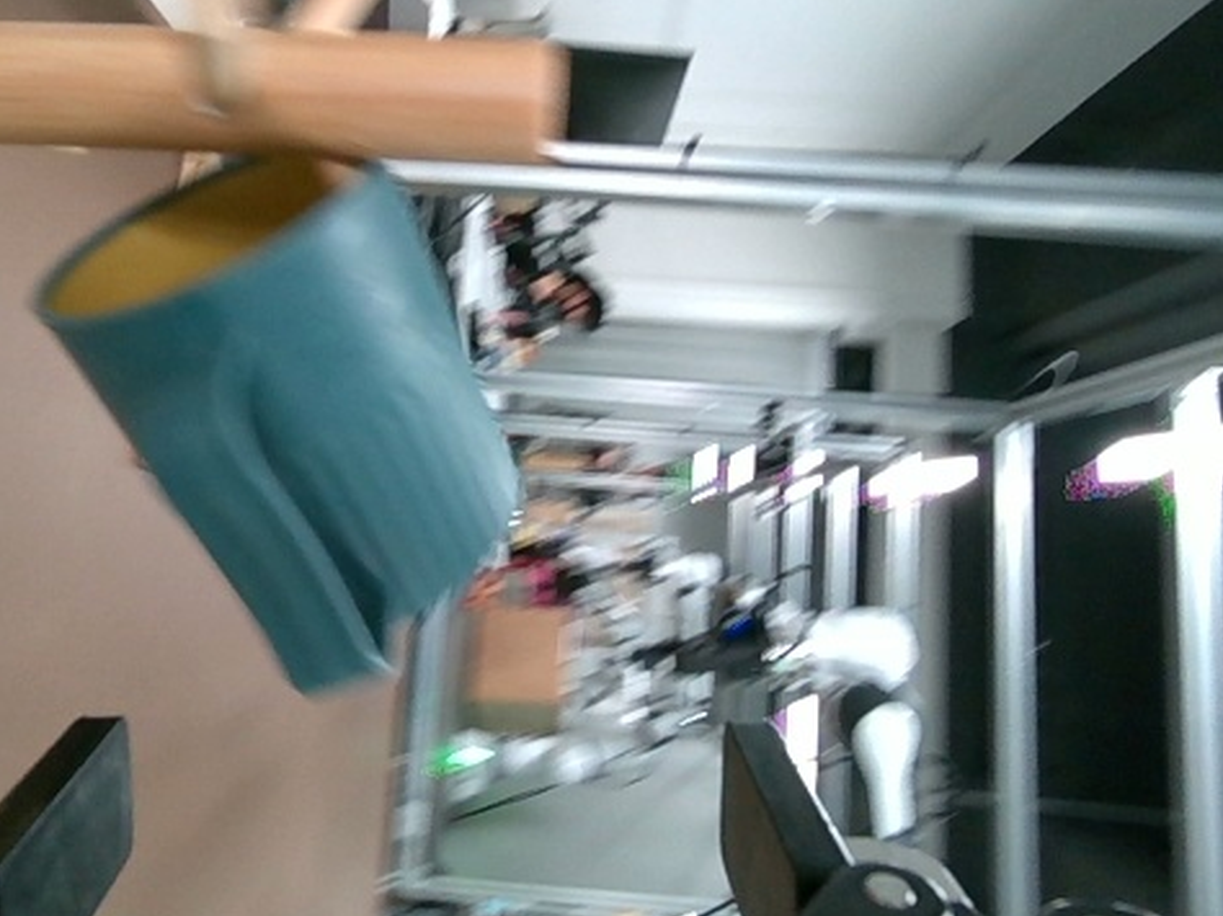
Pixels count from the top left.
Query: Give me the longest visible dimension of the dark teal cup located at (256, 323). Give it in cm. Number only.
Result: 10.4
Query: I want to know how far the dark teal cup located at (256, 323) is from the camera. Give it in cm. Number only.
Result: 17.0
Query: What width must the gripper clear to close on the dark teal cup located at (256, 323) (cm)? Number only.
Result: 6.3
